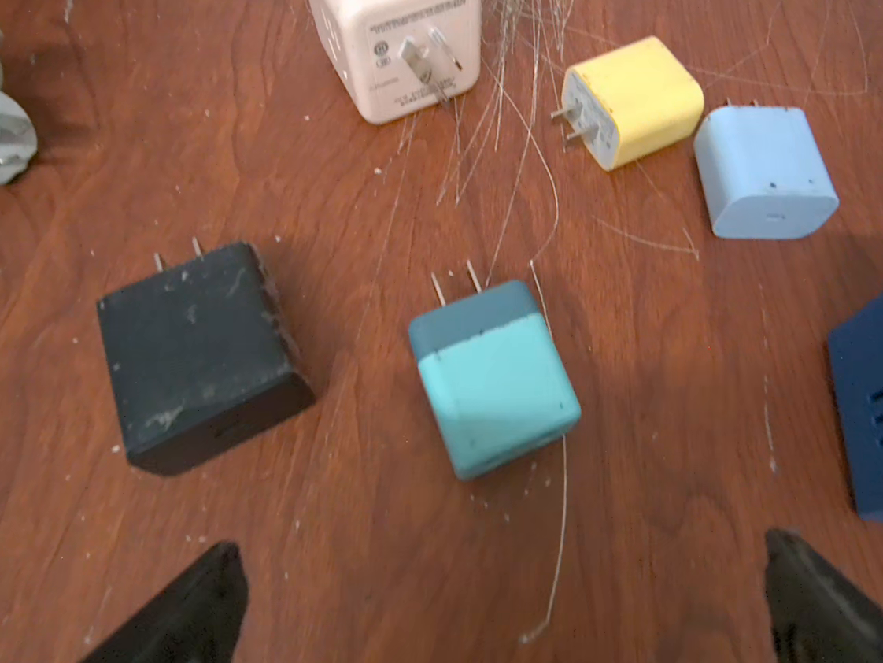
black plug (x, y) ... [197, 362]
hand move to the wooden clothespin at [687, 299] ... Not in frame
